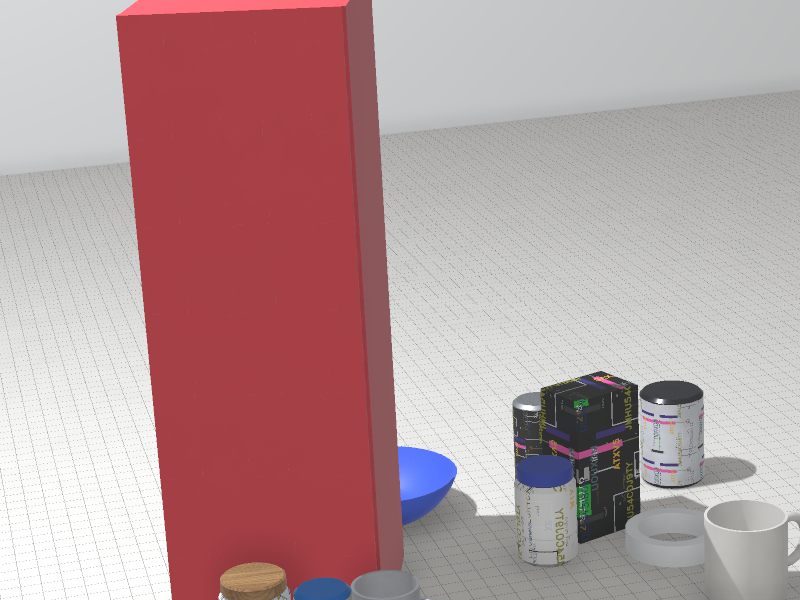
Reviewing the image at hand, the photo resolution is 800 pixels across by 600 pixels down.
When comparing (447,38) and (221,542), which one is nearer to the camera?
(221,542)

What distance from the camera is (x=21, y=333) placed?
9.945ft

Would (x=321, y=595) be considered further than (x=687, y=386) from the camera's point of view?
No

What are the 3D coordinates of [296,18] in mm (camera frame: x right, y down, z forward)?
(-92, -251, 1781)

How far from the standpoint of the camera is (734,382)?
8.703 feet

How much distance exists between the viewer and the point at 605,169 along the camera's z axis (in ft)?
12.58

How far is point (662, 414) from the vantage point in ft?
7.52

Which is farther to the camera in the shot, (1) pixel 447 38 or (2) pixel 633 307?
(1) pixel 447 38

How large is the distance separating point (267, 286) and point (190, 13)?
26.2 centimetres

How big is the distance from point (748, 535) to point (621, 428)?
0.784ft

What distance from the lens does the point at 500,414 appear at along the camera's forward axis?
2585 mm

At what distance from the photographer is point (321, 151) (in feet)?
5.96

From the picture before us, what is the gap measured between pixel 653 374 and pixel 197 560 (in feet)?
3.08

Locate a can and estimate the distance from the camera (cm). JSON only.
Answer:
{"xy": [672, 434], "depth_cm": 229.5}

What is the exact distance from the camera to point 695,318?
292.3 centimetres

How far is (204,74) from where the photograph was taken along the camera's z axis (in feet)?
5.92

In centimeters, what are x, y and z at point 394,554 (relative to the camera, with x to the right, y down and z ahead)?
(-0.6, 26.5, 207.9)

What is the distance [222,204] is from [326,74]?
157 millimetres
